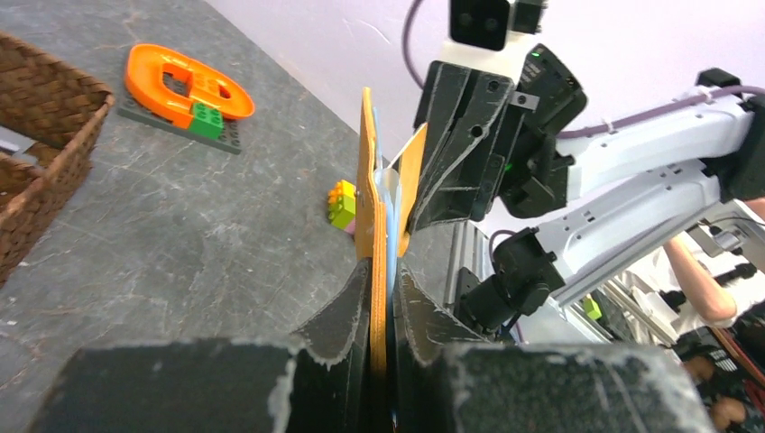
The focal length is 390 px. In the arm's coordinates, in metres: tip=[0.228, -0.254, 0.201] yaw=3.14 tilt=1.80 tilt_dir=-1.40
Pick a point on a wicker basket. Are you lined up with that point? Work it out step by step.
Wicker basket: at (57, 103)
Where the gripper would land, going straight down: below the image
Offset right in the image ≈ -0.204 m
Offset up in the image ≈ 0.177 m
Image right, in the arm's axes = (cos(yaw), sin(yaw)) = (cos(3.14), sin(3.14)) = (-1.000, 0.002)
Image up, in the arm's axes = (-sin(yaw), cos(yaw)) = (-0.002, -1.000)
Move = offset right × image right + offset up × image up = -0.204 × (-1.000, 0.002) + 0.177 × (-0.002, -1.000) = (0.204, -0.177) m
Target = tip + move = (0.228, -0.254) + (0.204, -0.177) = (0.432, -0.431) m
Distance to move = √(0.204² + (-0.177)²) = 0.270 m
Lined up (within 0.02 m)? 0.270 ≥ 0.02, so no
